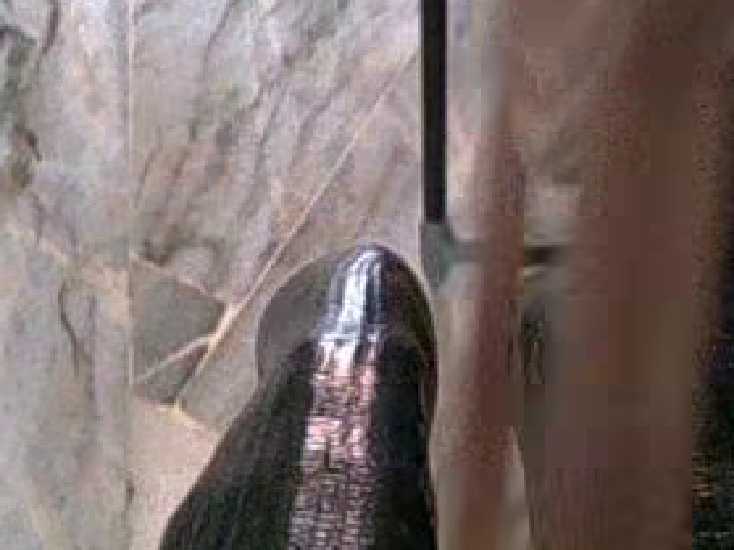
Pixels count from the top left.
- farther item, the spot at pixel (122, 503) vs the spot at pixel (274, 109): The spot at pixel (274, 109).
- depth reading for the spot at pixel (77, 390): 85.7 cm.
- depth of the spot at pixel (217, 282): 88.4 cm.
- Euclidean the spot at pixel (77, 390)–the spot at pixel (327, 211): 25.1 cm.
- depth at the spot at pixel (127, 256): 90.3 cm.
